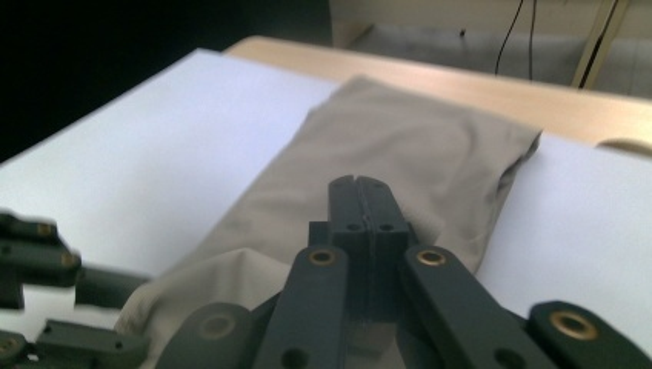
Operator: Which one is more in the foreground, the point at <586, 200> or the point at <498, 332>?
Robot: The point at <498, 332>.
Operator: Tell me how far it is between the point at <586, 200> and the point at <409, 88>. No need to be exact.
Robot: 22 centimeters.
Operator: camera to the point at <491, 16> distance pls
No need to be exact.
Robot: 123 centimeters.
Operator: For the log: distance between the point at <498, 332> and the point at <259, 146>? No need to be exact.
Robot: 29 centimeters.
